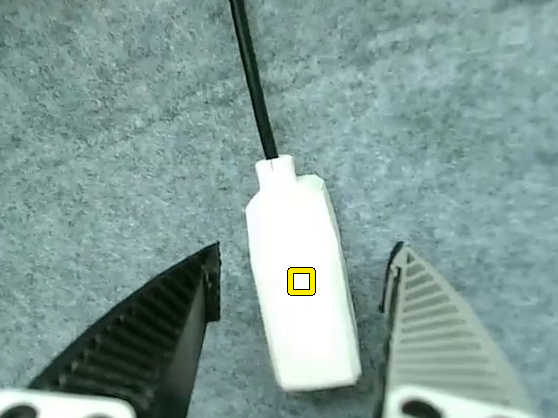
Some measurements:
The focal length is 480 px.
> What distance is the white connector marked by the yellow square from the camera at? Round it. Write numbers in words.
Twelve centimetres
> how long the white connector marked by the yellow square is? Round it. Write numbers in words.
Six centimetres
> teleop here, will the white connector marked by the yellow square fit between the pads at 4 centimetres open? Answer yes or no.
Yes
